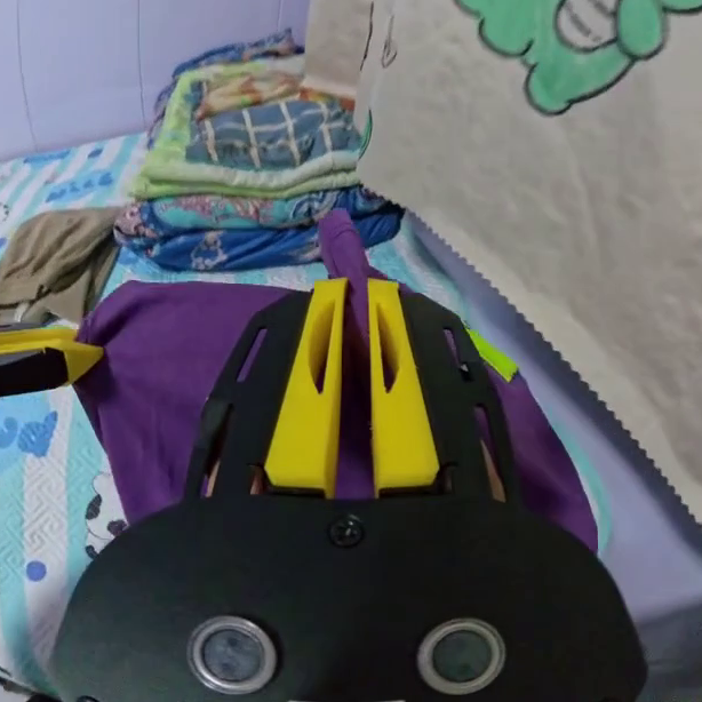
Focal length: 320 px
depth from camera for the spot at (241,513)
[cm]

Roughly 5.4 centimeters.

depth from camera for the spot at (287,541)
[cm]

Roughly 5.1 centimeters.

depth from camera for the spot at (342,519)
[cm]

Roughly 5.4 centimeters.

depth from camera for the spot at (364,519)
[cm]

Roughly 5.4 centimeters.

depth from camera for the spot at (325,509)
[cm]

Roughly 5.5 centimeters.

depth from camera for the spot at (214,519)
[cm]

Roughly 5.3 centimeters.

